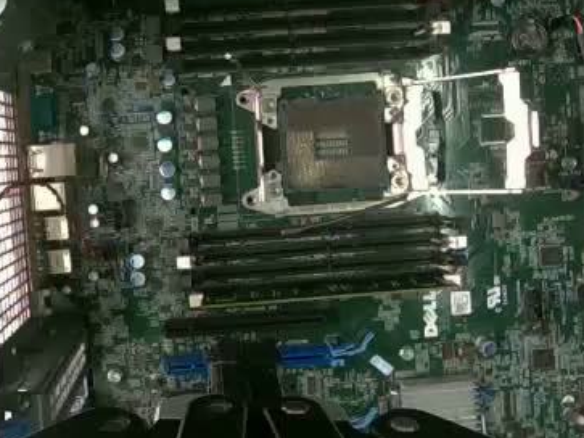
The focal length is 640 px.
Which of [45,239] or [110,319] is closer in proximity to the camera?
[45,239]

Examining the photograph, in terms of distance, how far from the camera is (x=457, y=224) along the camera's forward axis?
0.374 metres

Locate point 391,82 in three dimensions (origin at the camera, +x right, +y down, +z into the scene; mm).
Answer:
(55, -76, 358)

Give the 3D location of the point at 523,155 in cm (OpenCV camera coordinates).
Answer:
(11.2, -3.2, 32.4)

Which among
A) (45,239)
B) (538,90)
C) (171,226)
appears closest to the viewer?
(45,239)

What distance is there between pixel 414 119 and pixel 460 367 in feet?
0.475

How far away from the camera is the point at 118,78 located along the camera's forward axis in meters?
0.337

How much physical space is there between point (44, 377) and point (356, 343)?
17.8cm

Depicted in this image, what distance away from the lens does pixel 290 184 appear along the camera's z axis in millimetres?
356

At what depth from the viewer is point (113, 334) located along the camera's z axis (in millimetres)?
353

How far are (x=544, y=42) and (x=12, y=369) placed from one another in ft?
1.069

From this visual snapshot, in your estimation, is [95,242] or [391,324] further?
[391,324]

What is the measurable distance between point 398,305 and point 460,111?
0.115 metres

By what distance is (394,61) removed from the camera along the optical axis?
0.359 m

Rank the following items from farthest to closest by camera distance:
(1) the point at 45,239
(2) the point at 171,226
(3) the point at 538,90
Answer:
(3) the point at 538,90, (2) the point at 171,226, (1) the point at 45,239

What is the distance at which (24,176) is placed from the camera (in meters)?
0.306

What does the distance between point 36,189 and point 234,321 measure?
0.426ft

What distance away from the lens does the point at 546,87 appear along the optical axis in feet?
1.229

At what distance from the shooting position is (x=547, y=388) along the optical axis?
0.393 m

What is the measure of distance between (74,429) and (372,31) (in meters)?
0.301

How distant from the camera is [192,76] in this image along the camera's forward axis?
344mm

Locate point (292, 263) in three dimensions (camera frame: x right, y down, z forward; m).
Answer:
(-0.001, 0.024, 0.361)
